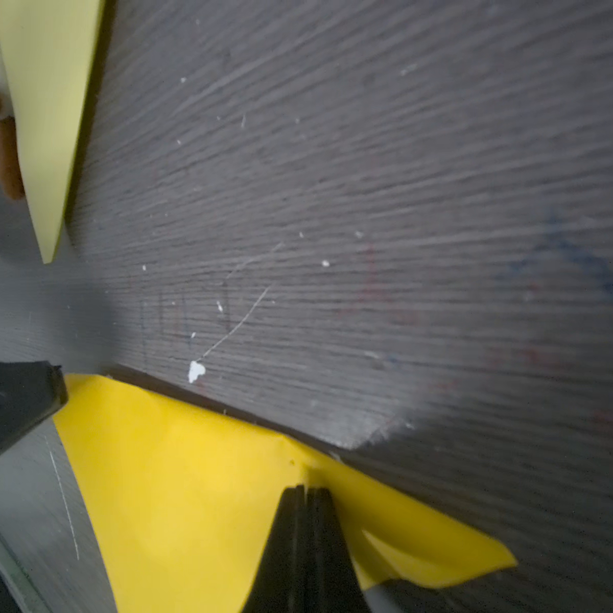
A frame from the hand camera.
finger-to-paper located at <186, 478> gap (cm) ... 5.9
